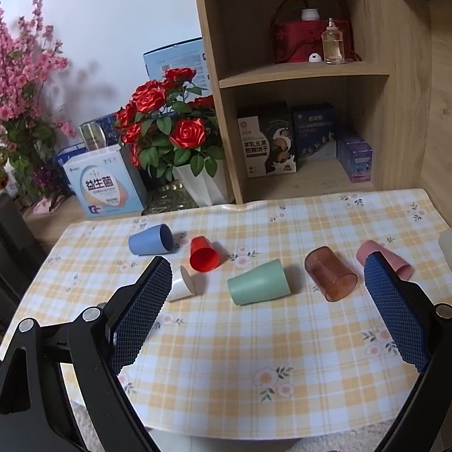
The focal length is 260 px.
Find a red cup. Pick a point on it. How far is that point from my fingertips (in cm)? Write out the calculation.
Where the fingertips would meet: pixel (267, 263), depth ≈ 12.9 cm
Red cup: pixel (205, 257), depth ≈ 56.7 cm
Forward = object depth - fingertip depth = 56.7 - 12.9 = 43.8 cm
Right of the fingertips ≈ -13.6 cm
Down from the fingertips ≈ 11.4 cm
Total distance = sqrt(forward^2 + right^2 + down^2) = sqrt(43.8^2 + (-13.6)^2 + 11.4^2) = 47.3 cm
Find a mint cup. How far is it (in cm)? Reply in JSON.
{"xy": [266, 282], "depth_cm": 44.5}
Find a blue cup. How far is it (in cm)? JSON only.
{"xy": [155, 240], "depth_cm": 57.5}
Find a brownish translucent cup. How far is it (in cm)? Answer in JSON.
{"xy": [332, 276], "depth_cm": 42.8}
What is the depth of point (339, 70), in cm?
53.9
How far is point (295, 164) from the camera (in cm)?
90.6
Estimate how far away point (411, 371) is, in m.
0.297
